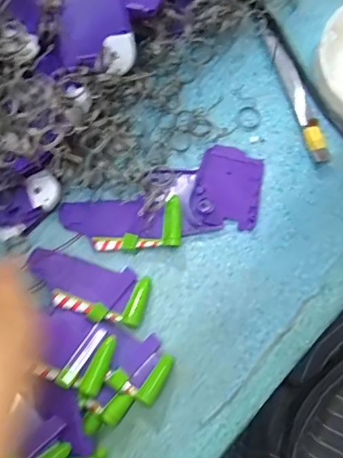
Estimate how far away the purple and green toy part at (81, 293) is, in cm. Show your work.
Edge pixels: (27, 265), (149, 295)
Real size across the line of sight ≈ 9.0 cm
Size in pixels = √((149 - 27)² + (295 - 265)²) = 126 px
Focal length ≈ 460 px
Distance = focal length × real size / size in pixels = 460 × 9.0 / 126 = 32.9 cm
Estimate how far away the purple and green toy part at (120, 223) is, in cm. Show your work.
Edge pixels: (59, 221), (182, 210)
Real size across the line of sight ≈ 9.0 cm
Size in pixels = √((182 - 59)² + (221 - 210)²) = 123 px
Distance = focal length × real size / size in pixels = 460 × 9.0 / 123 = 33.7 cm
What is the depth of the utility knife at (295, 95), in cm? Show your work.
Edge pixels: (270, 31), (324, 163)
Real size across the line of sight ≈ 10.9 cm
Size in pixels = √((324 - 270)² + (163 - 31)²) = 143 px
Distance = focal length × real size / size in pixels = 460 × 10.9 / 143 = 35.1 cm
